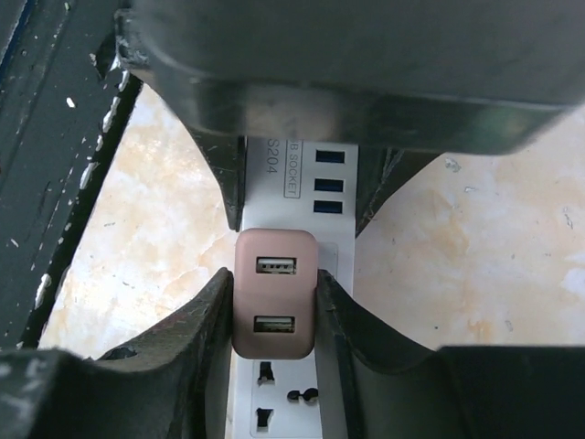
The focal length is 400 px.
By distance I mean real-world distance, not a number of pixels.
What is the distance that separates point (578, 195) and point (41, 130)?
0.912 ft

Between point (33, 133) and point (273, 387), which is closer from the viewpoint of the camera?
point (273, 387)

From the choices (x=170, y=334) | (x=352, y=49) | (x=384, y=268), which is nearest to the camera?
(x=352, y=49)

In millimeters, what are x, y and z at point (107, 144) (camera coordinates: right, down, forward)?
(-96, -39, 204)

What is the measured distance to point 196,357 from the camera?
0.252ft

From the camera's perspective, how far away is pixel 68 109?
20.4cm

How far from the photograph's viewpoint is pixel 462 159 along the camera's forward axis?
0.202 meters

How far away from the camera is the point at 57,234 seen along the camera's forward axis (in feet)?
0.661

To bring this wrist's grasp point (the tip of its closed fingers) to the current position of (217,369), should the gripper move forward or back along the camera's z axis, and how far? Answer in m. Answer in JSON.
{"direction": "back", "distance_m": 0.057}

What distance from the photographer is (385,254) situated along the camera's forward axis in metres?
0.200

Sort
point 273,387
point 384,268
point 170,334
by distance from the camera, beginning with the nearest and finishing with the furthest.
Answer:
point 170,334
point 273,387
point 384,268

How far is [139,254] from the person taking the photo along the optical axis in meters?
0.202

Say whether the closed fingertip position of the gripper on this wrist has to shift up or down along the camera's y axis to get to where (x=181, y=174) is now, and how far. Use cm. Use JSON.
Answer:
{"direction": "up", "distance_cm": 4.5}

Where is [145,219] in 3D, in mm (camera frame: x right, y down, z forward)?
(-76, 0, 203)

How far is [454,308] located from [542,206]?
6.9 cm

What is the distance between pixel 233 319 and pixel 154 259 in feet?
0.322

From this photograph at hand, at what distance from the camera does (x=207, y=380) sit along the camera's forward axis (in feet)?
0.259

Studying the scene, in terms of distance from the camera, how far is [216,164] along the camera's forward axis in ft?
0.446

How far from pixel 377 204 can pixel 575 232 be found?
11.7cm

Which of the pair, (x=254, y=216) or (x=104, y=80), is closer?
(x=254, y=216)

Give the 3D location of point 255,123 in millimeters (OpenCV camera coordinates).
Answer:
(-3, -9, 37)

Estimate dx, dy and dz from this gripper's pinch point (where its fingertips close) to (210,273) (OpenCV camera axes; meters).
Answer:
(-0.036, 0.006, 0.052)

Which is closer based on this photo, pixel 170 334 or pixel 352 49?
pixel 352 49

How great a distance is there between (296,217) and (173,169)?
0.077m

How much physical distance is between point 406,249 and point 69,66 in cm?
19.9

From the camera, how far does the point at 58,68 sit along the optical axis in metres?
0.204

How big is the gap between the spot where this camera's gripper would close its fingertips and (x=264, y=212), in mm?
31
